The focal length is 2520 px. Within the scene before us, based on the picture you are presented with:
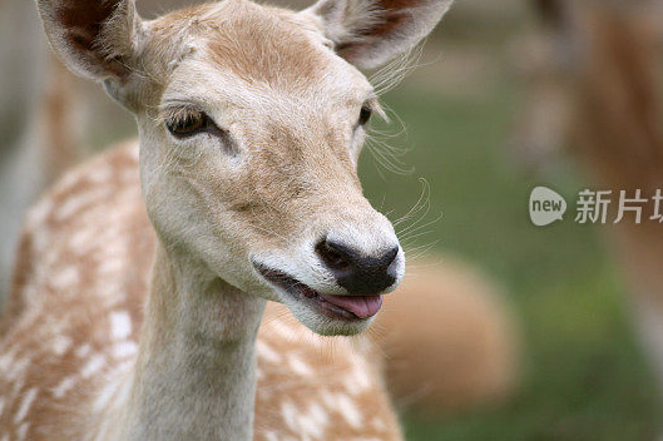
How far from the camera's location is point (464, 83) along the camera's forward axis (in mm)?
22991

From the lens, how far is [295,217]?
4.31 meters

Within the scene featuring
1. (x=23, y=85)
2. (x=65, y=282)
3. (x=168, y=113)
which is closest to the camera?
(x=168, y=113)

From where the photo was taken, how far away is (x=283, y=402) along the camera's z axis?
19.9ft

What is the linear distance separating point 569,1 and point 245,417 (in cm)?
626

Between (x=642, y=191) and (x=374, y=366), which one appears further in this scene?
(x=642, y=191)

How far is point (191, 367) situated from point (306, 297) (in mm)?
532

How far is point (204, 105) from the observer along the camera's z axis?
464 centimetres

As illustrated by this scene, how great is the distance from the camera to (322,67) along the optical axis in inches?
189

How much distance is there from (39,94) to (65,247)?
2.16m

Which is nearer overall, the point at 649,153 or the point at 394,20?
the point at 394,20

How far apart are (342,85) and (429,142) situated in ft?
49.2

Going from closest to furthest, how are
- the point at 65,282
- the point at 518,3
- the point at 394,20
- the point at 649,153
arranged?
the point at 394,20
the point at 65,282
the point at 649,153
the point at 518,3

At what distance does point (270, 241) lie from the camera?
14.4 ft

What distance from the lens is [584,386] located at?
467 inches

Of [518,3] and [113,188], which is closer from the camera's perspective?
[113,188]

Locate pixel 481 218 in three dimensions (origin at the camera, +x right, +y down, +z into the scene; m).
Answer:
(1.00, -0.01, 16.81)

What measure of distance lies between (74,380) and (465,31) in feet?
62.7

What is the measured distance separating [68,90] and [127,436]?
21.0 feet

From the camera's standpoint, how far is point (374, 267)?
13.5 feet

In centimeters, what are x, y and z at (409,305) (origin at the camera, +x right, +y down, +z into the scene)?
(39, 42, 1255)

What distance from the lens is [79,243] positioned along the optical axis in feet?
23.2

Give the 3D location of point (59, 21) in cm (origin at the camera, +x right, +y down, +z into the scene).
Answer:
(-54, -39, 497)
